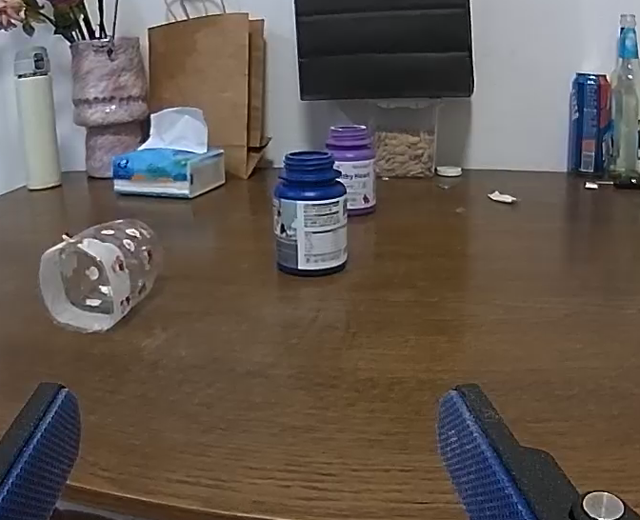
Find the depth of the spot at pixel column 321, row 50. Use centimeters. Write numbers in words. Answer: Eighty-two centimetres
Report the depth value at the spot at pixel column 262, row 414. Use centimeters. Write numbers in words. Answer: Thirty-one centimetres
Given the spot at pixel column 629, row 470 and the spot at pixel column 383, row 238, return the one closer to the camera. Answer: The spot at pixel column 629, row 470
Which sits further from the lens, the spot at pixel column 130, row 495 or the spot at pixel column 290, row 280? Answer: The spot at pixel column 290, row 280
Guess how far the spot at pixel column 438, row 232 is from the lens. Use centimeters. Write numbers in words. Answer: Sixty-one centimetres
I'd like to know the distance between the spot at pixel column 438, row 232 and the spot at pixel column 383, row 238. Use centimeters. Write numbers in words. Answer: Six centimetres
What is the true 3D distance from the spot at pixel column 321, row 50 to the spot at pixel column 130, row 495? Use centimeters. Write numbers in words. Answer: Seventy-two centimetres
